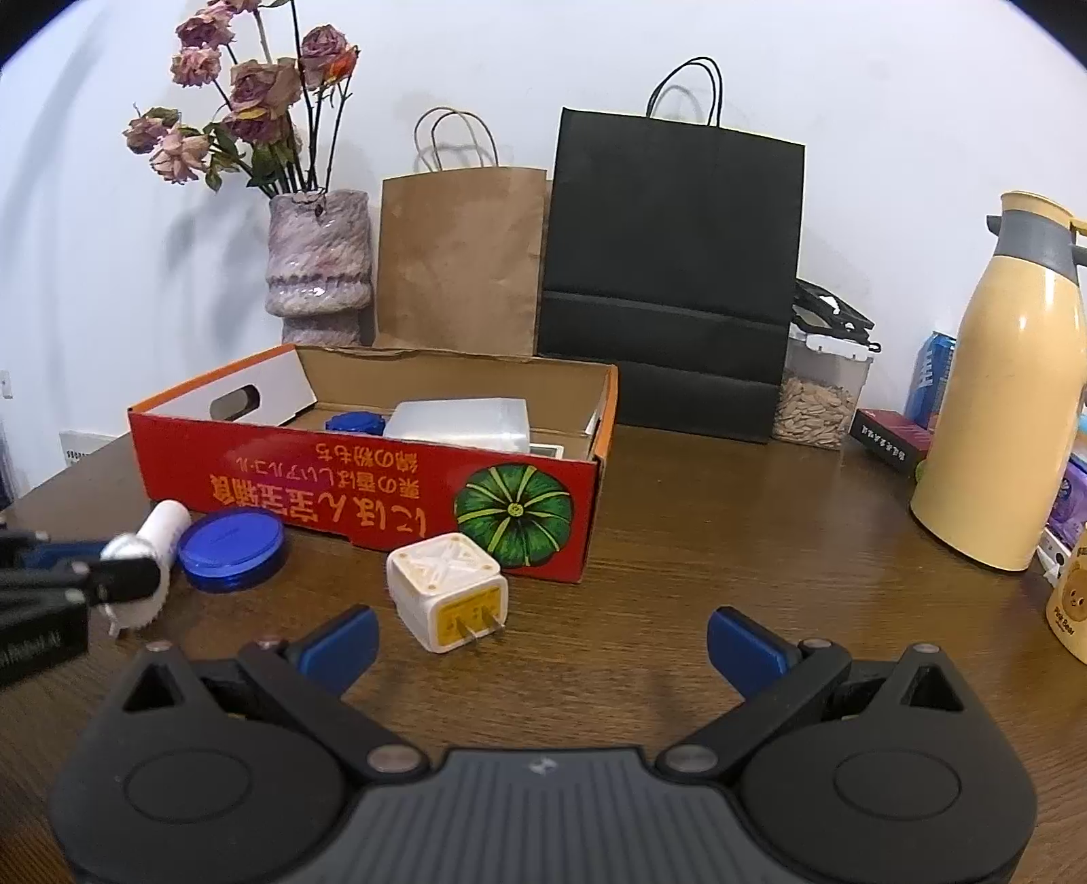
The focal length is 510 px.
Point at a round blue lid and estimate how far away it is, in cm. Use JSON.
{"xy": [230, 549], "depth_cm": 23.5}
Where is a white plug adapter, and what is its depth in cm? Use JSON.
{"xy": [446, 590], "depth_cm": 20.0}
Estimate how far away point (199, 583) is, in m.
0.221
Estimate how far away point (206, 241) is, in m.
0.595
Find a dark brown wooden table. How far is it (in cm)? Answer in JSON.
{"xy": [714, 564], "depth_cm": 28.9}
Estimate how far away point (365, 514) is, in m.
0.263
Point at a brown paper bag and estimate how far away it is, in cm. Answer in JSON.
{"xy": [458, 262], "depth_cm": 51.3}
